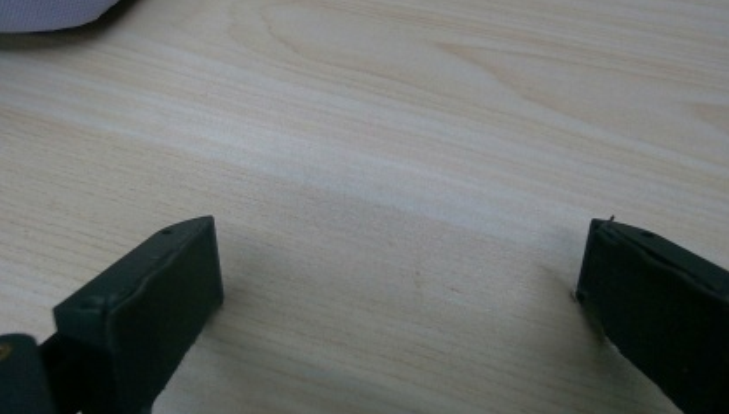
Seen from the camera, the spot at pixel x=447, y=234 lies at a depth of 0.11 m.
Looking through the camera, the spot at pixel x=429, y=67 is about 0.14 m away.
The direct distance between the spot at pixel x=21, y=322 and the spot at pixel x=447, y=234 works out to 0.11 m.
